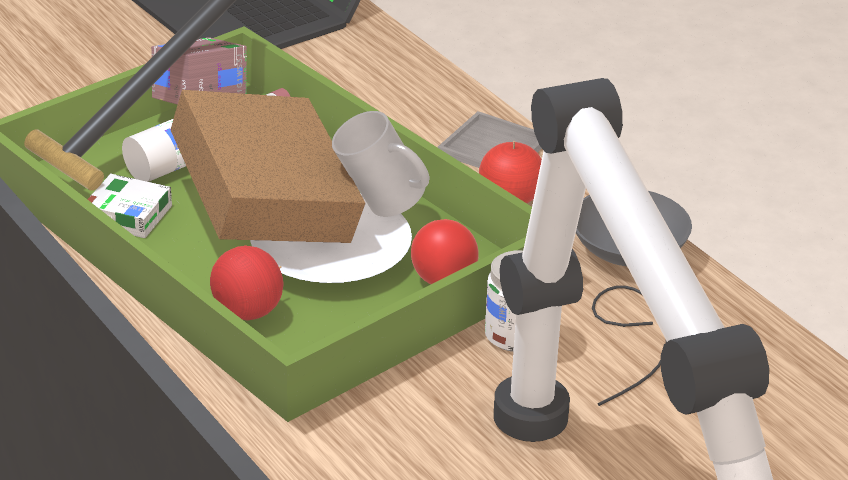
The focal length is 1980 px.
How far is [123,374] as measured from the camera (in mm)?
1746

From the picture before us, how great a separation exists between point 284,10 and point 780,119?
1.794 m

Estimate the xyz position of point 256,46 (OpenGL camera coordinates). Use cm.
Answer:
(-21.9, 25.3, -258.9)

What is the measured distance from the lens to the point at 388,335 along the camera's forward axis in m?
2.126

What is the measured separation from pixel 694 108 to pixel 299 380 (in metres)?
2.414

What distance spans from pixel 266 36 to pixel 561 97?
100.3 cm

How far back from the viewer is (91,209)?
225.7cm

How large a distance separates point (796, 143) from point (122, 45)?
192.4 cm

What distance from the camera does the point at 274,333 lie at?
2196mm

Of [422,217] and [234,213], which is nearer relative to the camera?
[234,213]

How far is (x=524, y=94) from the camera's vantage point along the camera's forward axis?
435.0 centimetres

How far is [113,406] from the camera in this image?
179.6 centimetres

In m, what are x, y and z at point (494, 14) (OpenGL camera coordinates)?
(0.166, 0.529, -4.646)

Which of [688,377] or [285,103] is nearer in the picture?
[688,377]

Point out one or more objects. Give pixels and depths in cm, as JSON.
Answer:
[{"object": "box", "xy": [265, 168], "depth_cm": 227.6}, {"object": "mug", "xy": [380, 163], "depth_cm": 228.4}]

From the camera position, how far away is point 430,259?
2.229 metres

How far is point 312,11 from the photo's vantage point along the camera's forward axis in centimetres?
278.5

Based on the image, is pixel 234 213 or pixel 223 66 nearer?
pixel 234 213
